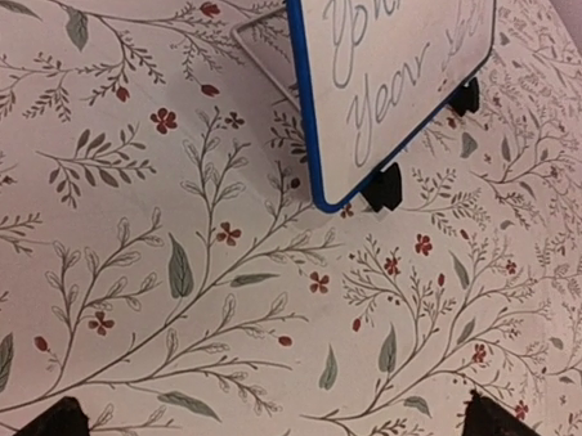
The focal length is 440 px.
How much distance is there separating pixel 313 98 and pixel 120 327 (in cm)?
14.9

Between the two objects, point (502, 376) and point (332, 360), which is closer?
point (332, 360)

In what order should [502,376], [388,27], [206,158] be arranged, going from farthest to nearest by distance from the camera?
[502,376], [206,158], [388,27]

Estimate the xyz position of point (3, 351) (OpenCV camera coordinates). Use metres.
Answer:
(-0.140, 0.067, 0.177)

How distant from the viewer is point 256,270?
24.9 centimetres

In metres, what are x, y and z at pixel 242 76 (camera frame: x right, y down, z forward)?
(-0.033, -0.096, 0.287)

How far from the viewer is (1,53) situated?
8.57 inches

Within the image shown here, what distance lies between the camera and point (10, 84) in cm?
21.6

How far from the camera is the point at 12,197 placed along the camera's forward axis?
20.1 centimetres

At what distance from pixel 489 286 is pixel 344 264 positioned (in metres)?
0.140

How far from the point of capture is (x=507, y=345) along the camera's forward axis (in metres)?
0.318

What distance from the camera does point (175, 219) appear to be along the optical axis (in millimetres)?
238

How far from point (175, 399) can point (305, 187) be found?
0.151 m

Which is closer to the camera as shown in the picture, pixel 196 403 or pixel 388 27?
pixel 196 403

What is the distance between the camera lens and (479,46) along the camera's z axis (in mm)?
366

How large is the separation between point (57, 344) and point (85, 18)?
206mm

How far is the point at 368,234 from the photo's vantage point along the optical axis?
0.953 feet
